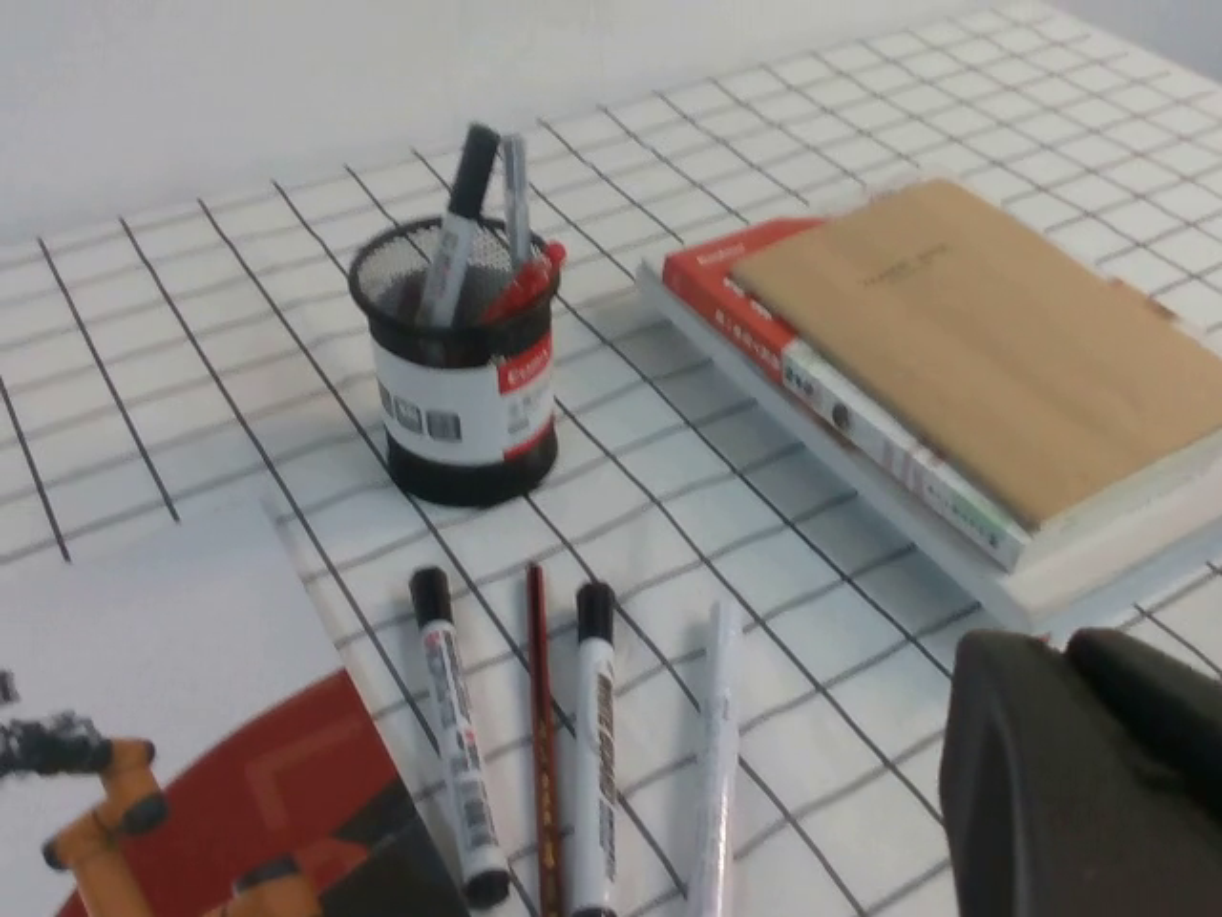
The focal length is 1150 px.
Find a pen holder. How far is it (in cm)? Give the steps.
Location: (464, 390)
Opposite edges: (375, 362), (550, 362)
Apparent size = 550 - 375 = 175 px
Actual size ≈ 7.5 cm
Depth = focal length * actual size / apparent size = 1150 * 7.5 / 175 = 49.3 cm
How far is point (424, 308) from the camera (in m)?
0.50
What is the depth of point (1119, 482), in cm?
45.1
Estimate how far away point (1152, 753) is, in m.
0.09
